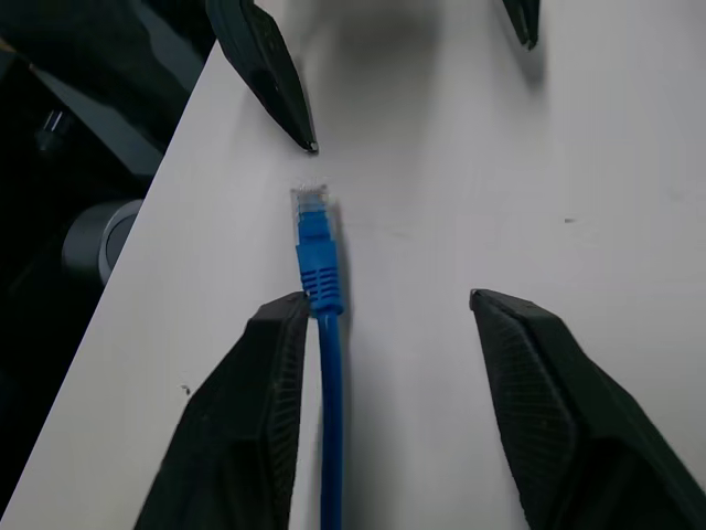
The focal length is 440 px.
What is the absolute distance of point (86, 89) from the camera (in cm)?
81.8

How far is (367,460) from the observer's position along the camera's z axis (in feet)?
0.365

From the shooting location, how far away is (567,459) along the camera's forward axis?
62 mm

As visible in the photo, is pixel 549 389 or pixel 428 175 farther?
pixel 428 175

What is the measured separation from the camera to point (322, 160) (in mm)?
155

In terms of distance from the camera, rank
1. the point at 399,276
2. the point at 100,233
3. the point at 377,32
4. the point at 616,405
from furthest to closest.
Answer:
the point at 100,233 → the point at 377,32 → the point at 399,276 → the point at 616,405

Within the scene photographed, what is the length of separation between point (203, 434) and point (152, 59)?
0.977 meters

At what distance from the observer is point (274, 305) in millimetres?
96

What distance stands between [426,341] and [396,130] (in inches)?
2.99

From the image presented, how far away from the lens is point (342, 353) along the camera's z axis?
12.5 cm

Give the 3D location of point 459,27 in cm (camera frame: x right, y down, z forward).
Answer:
(4.1, -9.1, 16.3)

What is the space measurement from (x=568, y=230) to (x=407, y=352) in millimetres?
58

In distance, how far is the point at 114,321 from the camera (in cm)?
15.1

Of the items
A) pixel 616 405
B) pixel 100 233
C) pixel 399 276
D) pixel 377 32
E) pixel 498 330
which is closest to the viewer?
pixel 616 405

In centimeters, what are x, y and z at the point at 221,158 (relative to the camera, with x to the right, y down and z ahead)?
(-5.0, -4.3, 16.8)

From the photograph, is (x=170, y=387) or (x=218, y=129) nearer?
(x=170, y=387)

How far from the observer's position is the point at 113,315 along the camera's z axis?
0.153 m

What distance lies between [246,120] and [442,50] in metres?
0.080

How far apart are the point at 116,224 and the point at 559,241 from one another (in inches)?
11.21

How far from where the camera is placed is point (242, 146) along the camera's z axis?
0.549 ft

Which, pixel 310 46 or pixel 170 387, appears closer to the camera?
pixel 170 387

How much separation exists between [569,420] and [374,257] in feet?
0.269

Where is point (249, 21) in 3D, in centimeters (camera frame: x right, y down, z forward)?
(-3.2, -8.0, 13.9)
